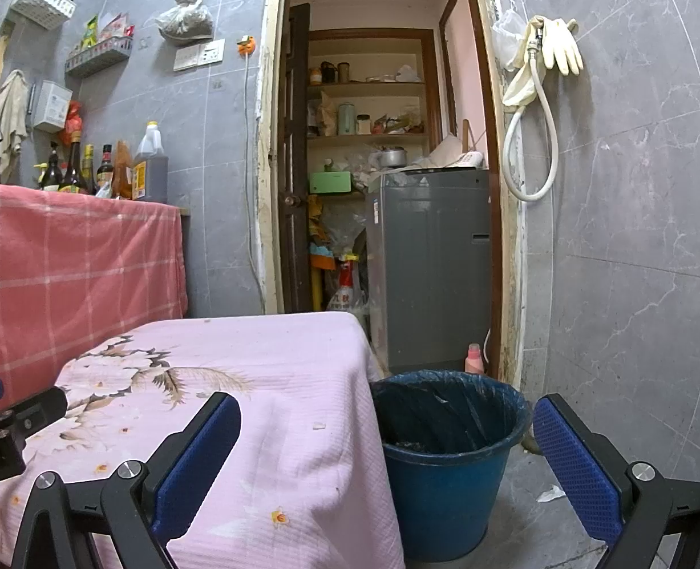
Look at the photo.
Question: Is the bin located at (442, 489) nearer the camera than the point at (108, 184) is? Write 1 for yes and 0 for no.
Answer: 1

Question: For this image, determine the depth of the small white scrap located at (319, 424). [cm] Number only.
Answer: 30.4

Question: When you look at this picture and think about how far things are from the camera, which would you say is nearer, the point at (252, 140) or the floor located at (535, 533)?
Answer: floor located at (535, 533)

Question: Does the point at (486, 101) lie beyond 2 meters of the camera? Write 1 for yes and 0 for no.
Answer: 0

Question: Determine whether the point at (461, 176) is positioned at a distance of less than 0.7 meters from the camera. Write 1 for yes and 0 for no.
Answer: 0

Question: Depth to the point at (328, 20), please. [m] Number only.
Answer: 1.920

